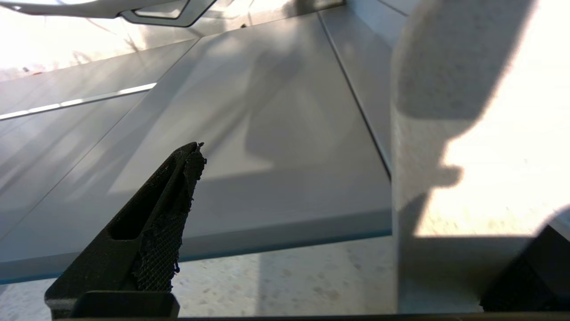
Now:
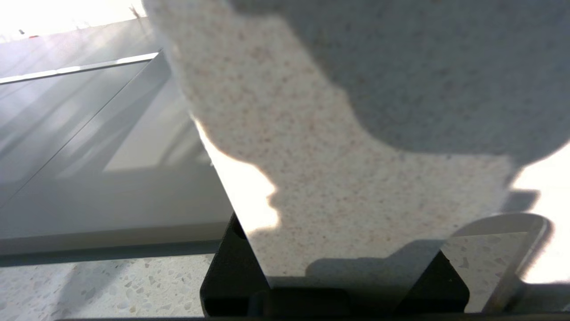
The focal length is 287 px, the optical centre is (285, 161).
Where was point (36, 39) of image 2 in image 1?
[39, 76]
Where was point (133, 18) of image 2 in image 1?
[132, 51]
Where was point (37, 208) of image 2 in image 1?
[41, 235]
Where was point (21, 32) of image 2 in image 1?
[25, 69]
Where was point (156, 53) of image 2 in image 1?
[154, 83]
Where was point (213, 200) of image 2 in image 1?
[211, 218]
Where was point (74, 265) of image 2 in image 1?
hidden
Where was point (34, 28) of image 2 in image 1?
[38, 66]
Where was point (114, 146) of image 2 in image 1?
[115, 172]
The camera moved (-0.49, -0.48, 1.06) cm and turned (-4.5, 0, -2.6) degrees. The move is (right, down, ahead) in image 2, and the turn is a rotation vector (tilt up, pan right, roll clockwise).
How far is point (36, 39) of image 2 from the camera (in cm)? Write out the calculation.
In image 1: (39, 76)
Lens distortion: small
Without the rotation = (39, 76) rotated by (4.5, 0, 2.6) degrees = (37, 39)
Parallax in x = 37 − 36 = 1 px, too small to triangulate
Estimated depth ≈ 74.7 cm
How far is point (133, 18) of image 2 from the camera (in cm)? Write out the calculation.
In image 1: (132, 51)
Lens distortion: small
Without the rotation = (132, 51) rotated by (4.5, 0, 2.6) degrees = (132, 17)
Parallax in x = 132 − 133 = -1 px, too small to triangulate
Estimated depth ≈ 76.7 cm
